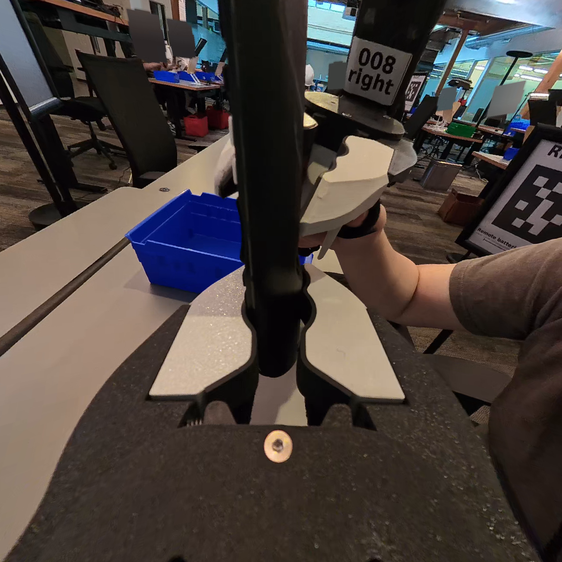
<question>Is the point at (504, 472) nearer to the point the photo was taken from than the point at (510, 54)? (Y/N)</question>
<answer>Y</answer>
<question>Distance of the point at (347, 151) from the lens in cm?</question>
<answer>Maybe 12 cm.</answer>
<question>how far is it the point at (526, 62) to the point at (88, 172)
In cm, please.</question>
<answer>Approximately 775 cm.</answer>
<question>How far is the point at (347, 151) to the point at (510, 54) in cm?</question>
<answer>That's roughly 719 cm.</answer>
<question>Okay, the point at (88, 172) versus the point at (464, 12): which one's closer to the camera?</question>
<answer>The point at (88, 172) is closest.</answer>
